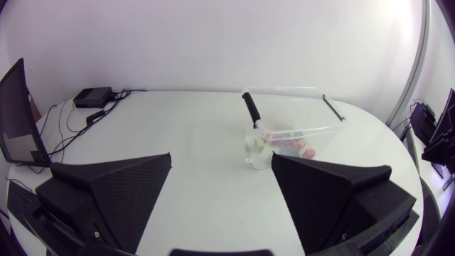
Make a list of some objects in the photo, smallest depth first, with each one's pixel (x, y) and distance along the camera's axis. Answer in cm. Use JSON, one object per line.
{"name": "clear plastic bin", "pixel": [301, 122], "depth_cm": 53.8}
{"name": "black power adapter", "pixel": [97, 97], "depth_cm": 61.0}

